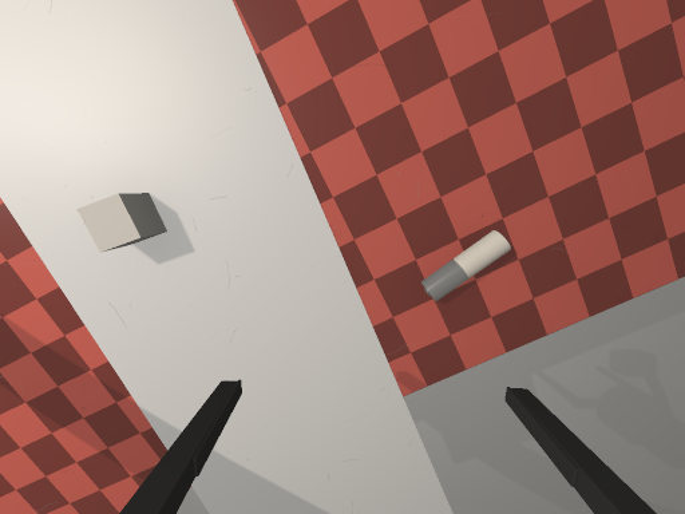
Tell me: the battery seen at <466, 265> or the surface at <295, 443>, which is nearer the camera?
1) the battery seen at <466, 265> 2) the surface at <295, 443>
Answer: 1
Tell me: the surface at <557, 351> or the cube seen at <122, 220>, which is nearer the camera?
1) the cube seen at <122, 220> 2) the surface at <557, 351>
Answer: 1
I'd like the distance from the camera to the surface at <471, 52>.
1) 196 mm 2) 98 mm 3) 395 mm 4) 48 mm
Answer: 1
Taking depth into account, what's the distance between the surface at <471, 52> and the cube seen at <122, 220>?
1) 255 mm 2) 440 mm
Answer: 1
Guess how far the surface at <250, 31> is from the lens.
1) 105 mm 2) 194 mm 3) 56 mm
Answer: 2
From the camera, how far is the surface at <596, 76>?
1) 104 mm 2) 199 mm 3) 384 mm 4) 54 mm
Answer: 2
What's the camera's distance to the surface at <515, 7>?
1) 191 mm 2) 45 mm 3) 392 mm 4) 93 mm
Answer: 1
